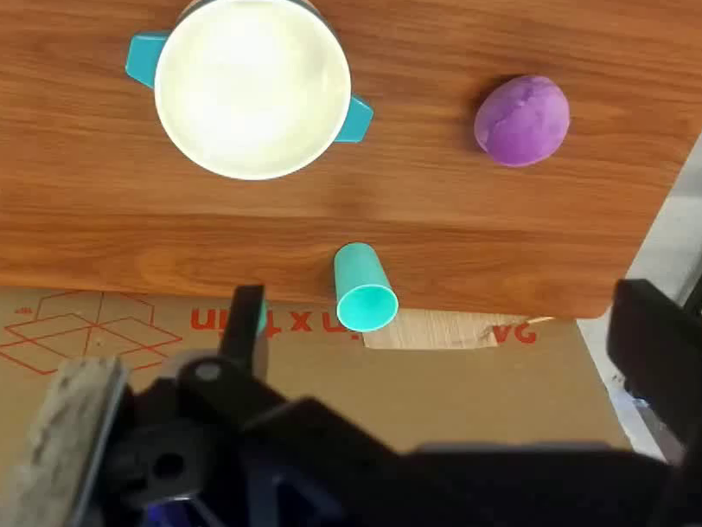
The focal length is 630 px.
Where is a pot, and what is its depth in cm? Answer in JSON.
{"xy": [253, 86], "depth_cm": 43.6}
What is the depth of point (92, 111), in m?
0.466
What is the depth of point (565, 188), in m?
0.542
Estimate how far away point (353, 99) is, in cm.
47.1
